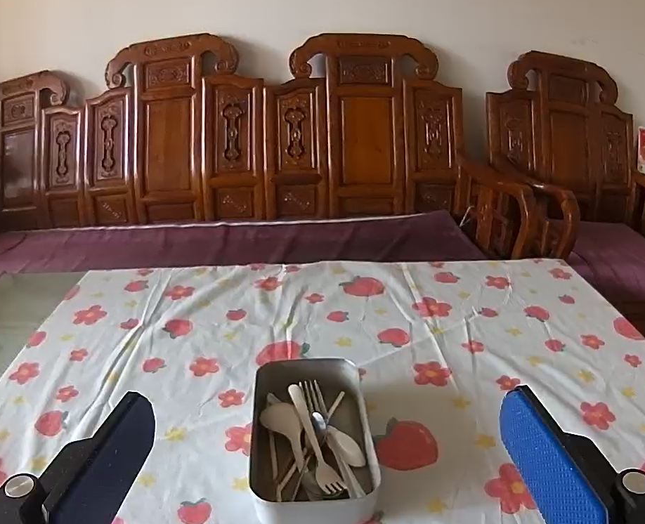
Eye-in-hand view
Query: Is the grey rectangular metal tin located at (314,444) nearer the camera than the point at (12,222) is? (yes/no)
Result: yes
Query: Is the point at (175,313) nearer the camera than the point at (537,68) is? (yes/no)
Result: yes
Query: Is the point at (234,159) nearer the camera than the point at (133,467) is? (yes/no)
Result: no
Query: At what distance from the camera does the point at (38,124) appear in m? Tell me briefly.
Result: The camera depth at the point at (38,124) is 1.4m.
Query: Give an estimate of the distance between the point at (537,68) and the grey rectangular metal tin located at (314,444). Report lengths in m. Use a full sentence.
Result: The actual distance between the point at (537,68) and the grey rectangular metal tin located at (314,444) is close to 1.6m.
Query: What's the distance to the point at (427,25) from the camera position in m? Use a full sentence.
Result: From where the picture was taken, the point at (427,25) is about 1.4m away.
